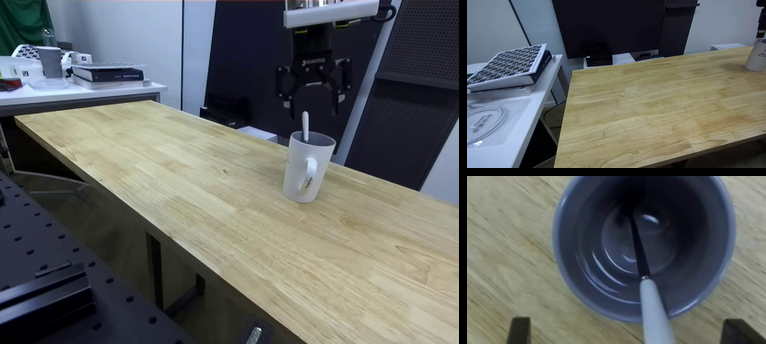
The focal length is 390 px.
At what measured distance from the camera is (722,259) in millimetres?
190

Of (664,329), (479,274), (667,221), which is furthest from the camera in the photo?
(479,274)

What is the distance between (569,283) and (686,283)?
62 millimetres

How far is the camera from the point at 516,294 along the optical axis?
32.3 cm

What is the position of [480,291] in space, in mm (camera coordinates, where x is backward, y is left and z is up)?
(-325, 117, -26)

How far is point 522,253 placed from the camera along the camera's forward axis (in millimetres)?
321

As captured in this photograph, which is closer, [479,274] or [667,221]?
[667,221]

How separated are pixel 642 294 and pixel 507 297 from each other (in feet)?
0.549

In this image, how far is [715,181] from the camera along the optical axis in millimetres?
186

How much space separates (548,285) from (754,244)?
15.9cm

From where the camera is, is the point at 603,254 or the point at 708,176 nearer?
the point at 708,176

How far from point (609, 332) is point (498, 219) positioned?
13.2cm

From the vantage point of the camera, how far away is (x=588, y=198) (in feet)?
0.720

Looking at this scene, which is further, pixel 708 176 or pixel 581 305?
pixel 581 305

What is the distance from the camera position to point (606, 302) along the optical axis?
0.200 metres

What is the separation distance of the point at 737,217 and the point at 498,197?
0.187 metres

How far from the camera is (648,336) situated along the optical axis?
0.169 m

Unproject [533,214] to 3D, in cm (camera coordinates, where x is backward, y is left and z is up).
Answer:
(-32.0, 6.8, 3.7)

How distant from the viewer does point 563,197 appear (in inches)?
7.46

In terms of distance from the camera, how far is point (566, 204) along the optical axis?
0.191 metres

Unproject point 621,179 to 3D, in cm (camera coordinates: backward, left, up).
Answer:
(-22.8, -0.2, 4.5)

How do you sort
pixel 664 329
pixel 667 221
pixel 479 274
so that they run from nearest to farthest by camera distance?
pixel 664 329 → pixel 667 221 → pixel 479 274

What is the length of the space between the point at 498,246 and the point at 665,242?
135 mm
